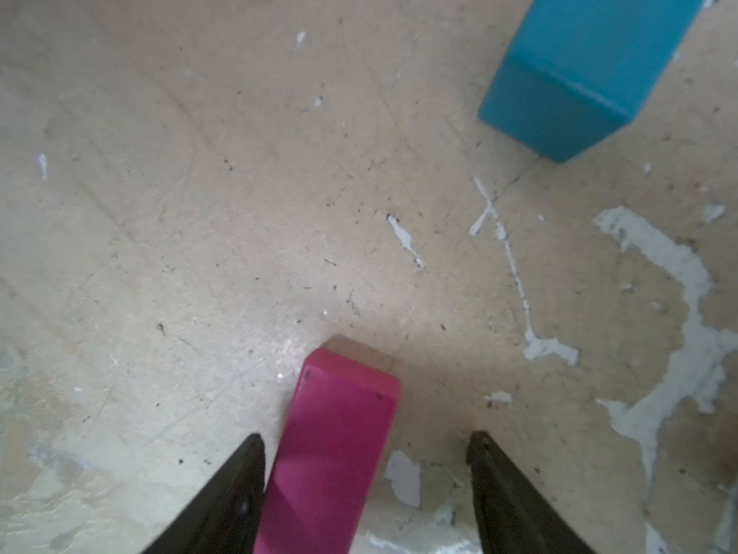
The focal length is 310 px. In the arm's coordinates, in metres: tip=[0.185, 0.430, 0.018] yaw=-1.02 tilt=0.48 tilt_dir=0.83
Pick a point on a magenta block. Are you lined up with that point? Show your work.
Magenta block: at (346, 397)
Going straight down, the gripper lands at: (362, 453)
Error right in the image: about -0.003 m
Error up in the image: about 0.020 m
Image right, in the arm's axes = (cos(yaw), sin(yaw)) = (cos(-1.02), sin(-1.02)) = (0.523, -0.852)
Image up, in the arm's axes = (-sin(yaw), cos(yaw)) = (0.852, 0.523)
Move = error right * image right + error up * image up = -0.003 * (0.523, -0.852) + 0.020 * (0.852, 0.523) = (0.015, 0.013) m
Target = tip + move = (0.185, 0.430) + (0.015, 0.013) = (0.200, 0.443) m
Distance to move = sqrt(0.015^2 + 0.013^2) = 0.01985 m
Lined up (within 0.02 m)? 0.01985 < 0.02, so yes
